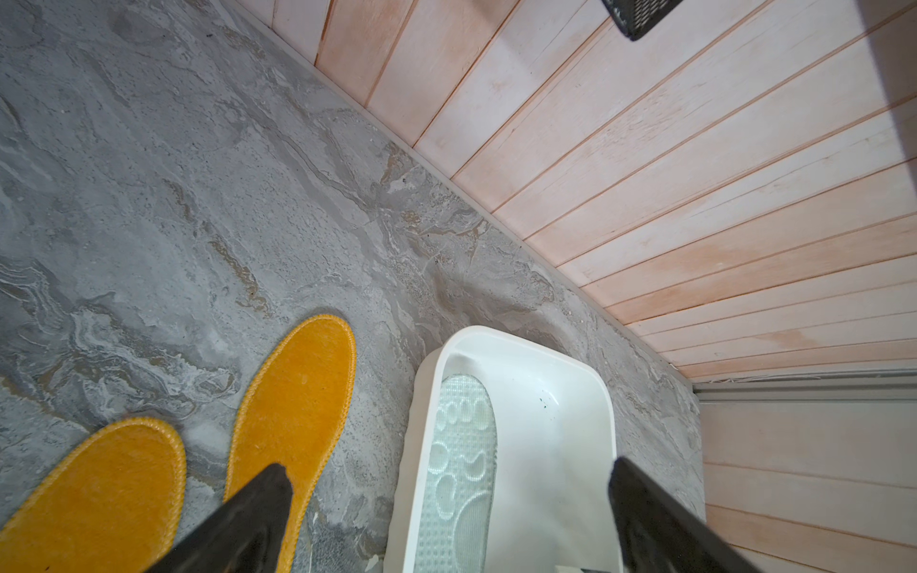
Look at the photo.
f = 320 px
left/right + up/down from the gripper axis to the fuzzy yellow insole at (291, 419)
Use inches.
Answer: 4.9 inches left / 4.2 inches down
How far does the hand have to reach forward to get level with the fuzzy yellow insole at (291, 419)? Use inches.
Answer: 4.8 inches
